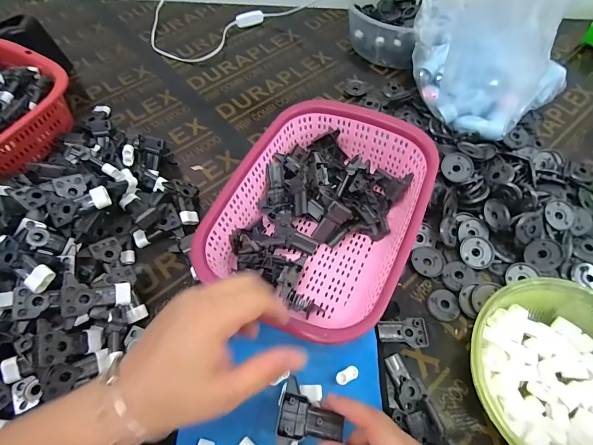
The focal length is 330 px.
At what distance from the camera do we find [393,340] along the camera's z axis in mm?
391

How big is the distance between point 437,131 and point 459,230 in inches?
7.24

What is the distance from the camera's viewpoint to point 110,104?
598mm

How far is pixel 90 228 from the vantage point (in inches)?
15.89

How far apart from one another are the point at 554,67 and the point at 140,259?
2.312ft

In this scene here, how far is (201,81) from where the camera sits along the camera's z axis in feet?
2.071

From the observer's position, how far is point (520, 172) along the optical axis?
1.544ft

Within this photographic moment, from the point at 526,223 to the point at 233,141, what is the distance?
440 mm

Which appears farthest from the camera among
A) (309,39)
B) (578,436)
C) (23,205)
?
(309,39)

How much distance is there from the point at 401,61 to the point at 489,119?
22.5 centimetres

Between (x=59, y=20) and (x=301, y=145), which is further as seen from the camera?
(x=59, y=20)

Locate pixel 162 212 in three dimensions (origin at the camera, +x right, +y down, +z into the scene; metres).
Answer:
(-0.184, -0.014, 0.458)

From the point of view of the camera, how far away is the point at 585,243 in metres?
0.448

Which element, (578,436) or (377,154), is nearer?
(578,436)

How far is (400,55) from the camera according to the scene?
64.1 centimetres

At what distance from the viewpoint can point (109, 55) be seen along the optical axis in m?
0.683

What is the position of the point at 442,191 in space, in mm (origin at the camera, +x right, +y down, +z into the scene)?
(203, -43, 465)

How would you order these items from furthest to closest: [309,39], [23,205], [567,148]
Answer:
[309,39] > [567,148] > [23,205]

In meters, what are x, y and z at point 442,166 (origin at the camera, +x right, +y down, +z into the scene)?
(0.209, -0.081, 0.481)

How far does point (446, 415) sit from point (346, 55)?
2.092ft

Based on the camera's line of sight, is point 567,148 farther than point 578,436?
Yes

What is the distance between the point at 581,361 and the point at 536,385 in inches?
2.56

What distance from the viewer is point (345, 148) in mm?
502
